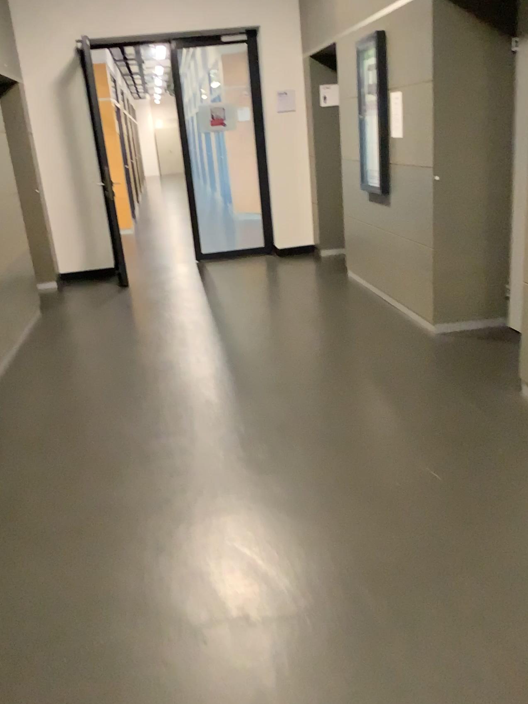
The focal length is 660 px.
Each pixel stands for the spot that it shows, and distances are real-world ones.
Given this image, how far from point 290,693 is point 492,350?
2.97m

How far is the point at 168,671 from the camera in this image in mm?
1875

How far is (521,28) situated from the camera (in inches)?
132

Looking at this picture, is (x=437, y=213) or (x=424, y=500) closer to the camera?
(x=424, y=500)

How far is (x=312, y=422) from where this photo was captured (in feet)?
11.1

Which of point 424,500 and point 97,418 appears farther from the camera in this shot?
point 97,418

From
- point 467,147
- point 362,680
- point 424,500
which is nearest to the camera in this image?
point 362,680

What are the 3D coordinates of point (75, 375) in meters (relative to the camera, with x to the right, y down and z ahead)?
(-1.26, 0.16, 4.40)

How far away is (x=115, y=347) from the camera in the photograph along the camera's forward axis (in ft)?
16.0

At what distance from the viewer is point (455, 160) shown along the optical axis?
162 inches

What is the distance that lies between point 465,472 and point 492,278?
2.03 metres

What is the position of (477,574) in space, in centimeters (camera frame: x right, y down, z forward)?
(69, 72, 214)

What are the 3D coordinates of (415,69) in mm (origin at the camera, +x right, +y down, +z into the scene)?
(965, -1802, 4221)

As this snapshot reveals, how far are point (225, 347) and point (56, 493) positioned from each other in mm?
1954

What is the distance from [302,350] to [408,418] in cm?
126

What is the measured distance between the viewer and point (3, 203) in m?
4.82

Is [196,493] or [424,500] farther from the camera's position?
[196,493]

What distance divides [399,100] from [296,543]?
11.0 ft

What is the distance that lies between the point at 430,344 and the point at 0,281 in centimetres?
299

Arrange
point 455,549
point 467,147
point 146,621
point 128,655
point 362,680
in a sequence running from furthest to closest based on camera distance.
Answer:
point 467,147 > point 455,549 > point 146,621 > point 128,655 > point 362,680

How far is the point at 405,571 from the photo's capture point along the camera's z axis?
219 centimetres

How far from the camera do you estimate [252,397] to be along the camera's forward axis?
148 inches

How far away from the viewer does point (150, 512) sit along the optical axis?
2688 mm
